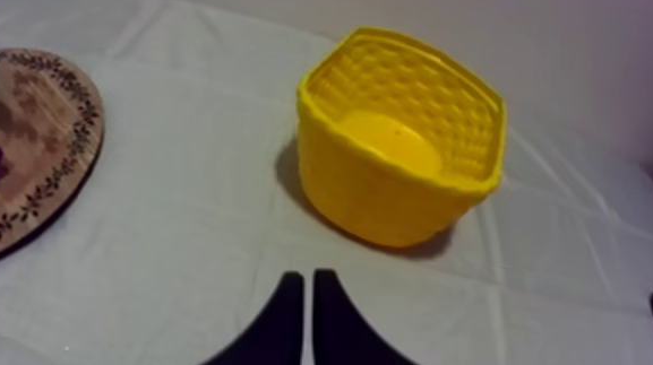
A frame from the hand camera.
Query: How much distance separates the camera from pixel (x=398, y=8), in mm? Digits only.
Result: 590
Query: What's the depth to the basket at pixel (x=386, y=197), in mm? Digits only.
Result: 332
Query: Tell me the distance between the basket at pixel (x=386, y=197) and pixel (x=342, y=270). [mm] Digits only.
Result: 75
Query: Tell me the distance from the camera to pixel (x=342, y=270). [mm] Digits only.
Result: 360
Query: Estimate the distance that separates pixel (x=593, y=106) and pixel (x=523, y=210). [mm] Digits only.
Result: 317
